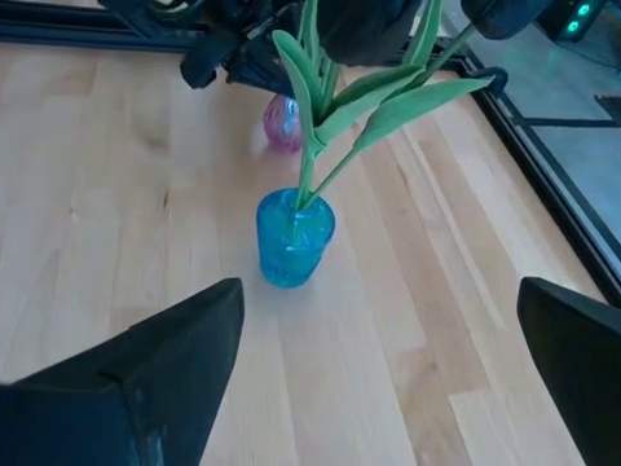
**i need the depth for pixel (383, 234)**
Maybe 48.2 cm.

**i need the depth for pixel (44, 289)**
Maybe 39.2 cm.

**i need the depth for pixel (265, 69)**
Maybe 42.9 cm.

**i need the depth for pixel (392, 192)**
Maybe 52.8 cm.

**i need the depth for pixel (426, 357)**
Maybe 39.5 cm.

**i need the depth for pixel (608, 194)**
Maybe 196.8 cm.

